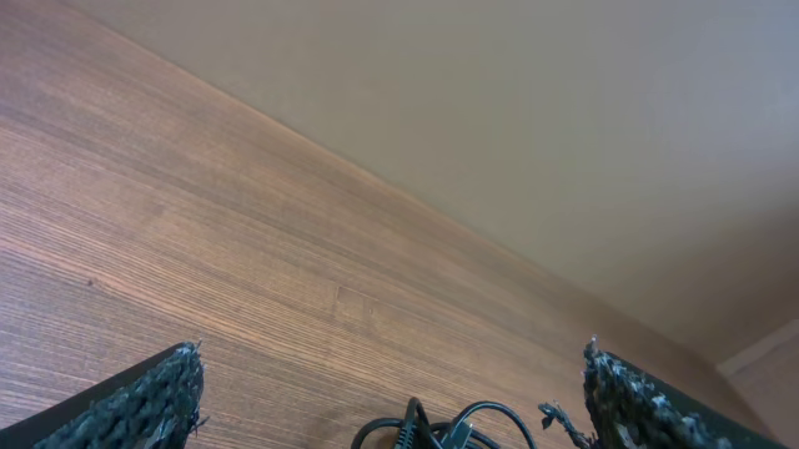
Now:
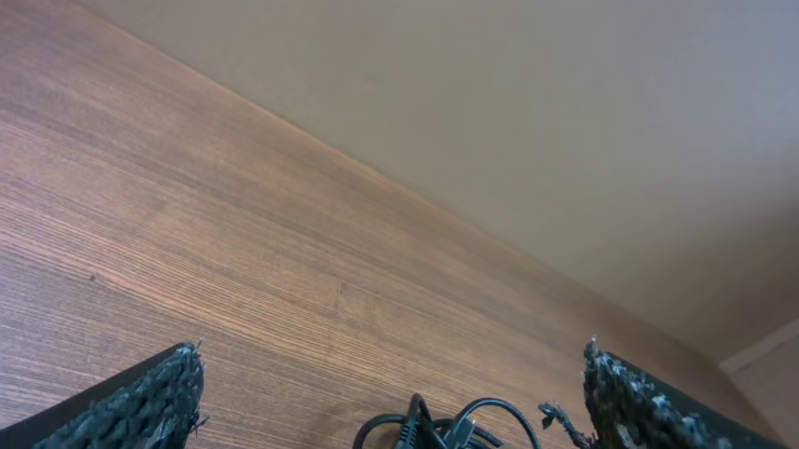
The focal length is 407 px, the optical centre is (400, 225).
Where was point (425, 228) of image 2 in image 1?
[422, 232]
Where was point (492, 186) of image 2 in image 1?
[489, 189]
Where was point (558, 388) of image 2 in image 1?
[555, 391]
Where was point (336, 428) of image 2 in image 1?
[333, 432]
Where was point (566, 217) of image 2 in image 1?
[562, 220]
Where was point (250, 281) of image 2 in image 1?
[247, 285]
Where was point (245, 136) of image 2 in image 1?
[242, 141]
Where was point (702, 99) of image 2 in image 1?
[696, 103]
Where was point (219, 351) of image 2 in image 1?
[216, 355]
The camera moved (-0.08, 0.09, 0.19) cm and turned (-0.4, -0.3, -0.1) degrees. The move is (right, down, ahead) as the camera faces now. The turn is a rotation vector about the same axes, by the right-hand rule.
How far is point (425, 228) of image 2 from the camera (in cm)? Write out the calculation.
In image 1: (422, 232)
Lens distortion: small
With the camera's turn undone = (422, 232) rotated by (0.4, 0.3, 0.1) degrees = (424, 229)
Parallax in x = 424 − 425 = -1 px, too small to triangulate
Depth ≈ 56.8 cm
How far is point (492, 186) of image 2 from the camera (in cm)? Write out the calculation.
In image 1: (489, 189)
Lens distortion: small
With the camera's turn undone = (489, 189) rotated by (0.4, 0.3, 0.1) degrees = (491, 186)
Parallax in x = 491 − 492 = -1 px, too small to triangulate
Depth ≈ 65.6 cm
